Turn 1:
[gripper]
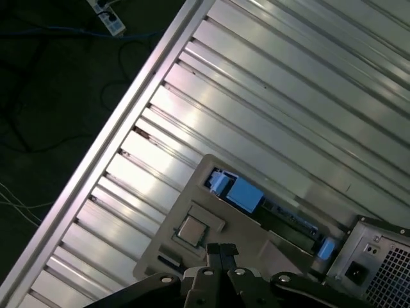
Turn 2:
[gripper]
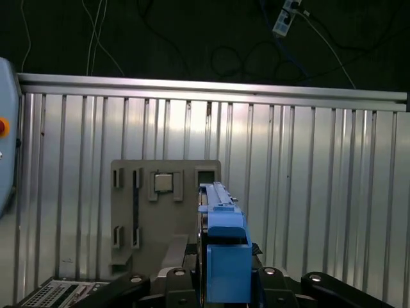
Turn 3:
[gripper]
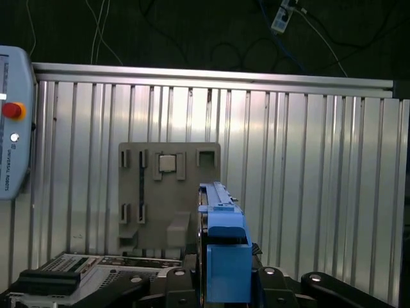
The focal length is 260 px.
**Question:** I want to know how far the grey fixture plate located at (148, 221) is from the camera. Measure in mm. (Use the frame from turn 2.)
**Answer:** Approx. 480 millimeters

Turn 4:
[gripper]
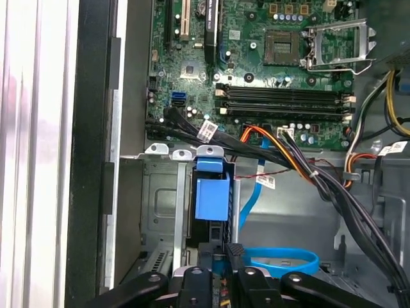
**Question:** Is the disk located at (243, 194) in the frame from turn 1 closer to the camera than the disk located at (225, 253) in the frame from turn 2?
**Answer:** No

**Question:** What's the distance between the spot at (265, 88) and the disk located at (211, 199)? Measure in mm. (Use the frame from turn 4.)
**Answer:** Approx. 184 millimeters

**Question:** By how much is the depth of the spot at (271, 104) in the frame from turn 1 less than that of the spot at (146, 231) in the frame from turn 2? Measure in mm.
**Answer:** 95 millimeters

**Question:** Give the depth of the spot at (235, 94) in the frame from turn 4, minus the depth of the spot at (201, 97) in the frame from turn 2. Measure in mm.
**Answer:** -193 millimeters

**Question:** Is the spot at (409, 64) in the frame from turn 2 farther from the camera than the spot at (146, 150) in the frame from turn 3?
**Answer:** Yes

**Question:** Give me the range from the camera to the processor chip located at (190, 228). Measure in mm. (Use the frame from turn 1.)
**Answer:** Approx. 357 millimeters

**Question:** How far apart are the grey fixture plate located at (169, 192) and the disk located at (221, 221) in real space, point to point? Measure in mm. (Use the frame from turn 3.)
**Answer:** Approx. 406 millimeters

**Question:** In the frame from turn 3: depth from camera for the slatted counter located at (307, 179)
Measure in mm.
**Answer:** Approx. 528 millimeters

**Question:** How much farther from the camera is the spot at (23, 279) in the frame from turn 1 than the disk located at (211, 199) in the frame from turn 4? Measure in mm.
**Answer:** 202 millimeters

